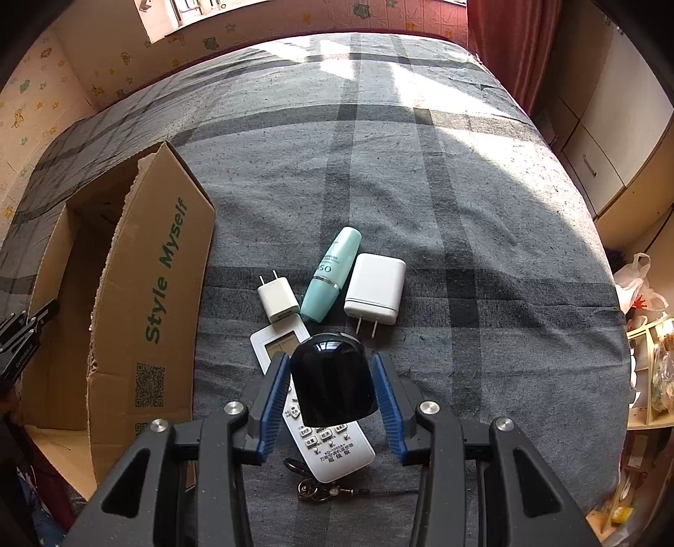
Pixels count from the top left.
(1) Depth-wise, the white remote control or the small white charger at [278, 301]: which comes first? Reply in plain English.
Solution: The white remote control.
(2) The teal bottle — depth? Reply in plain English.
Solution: Looks like 8 inches.
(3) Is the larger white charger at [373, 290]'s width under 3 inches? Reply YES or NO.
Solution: YES
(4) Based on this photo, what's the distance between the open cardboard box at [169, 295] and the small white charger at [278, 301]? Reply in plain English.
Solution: I'd say 4 inches.
